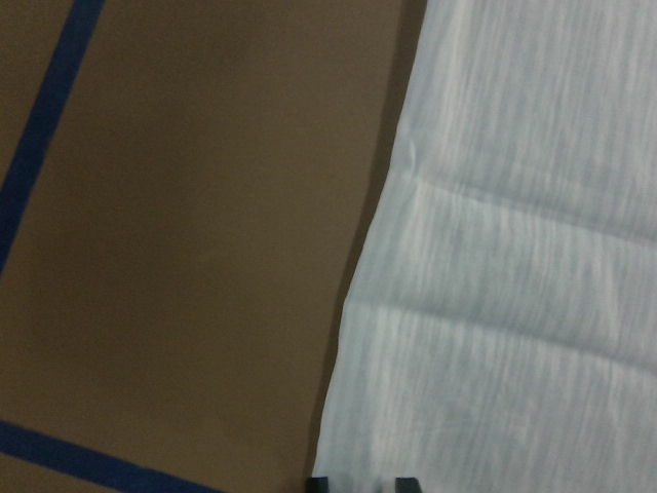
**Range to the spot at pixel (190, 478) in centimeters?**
15.5 centimetres

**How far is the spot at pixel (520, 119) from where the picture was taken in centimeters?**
16.7 centimetres

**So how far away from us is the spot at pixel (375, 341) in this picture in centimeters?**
16.0 centimetres

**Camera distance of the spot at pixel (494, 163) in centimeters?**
16.5 centimetres

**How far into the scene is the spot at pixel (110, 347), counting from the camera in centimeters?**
15.7 centimetres

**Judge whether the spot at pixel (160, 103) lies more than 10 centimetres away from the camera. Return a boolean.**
True

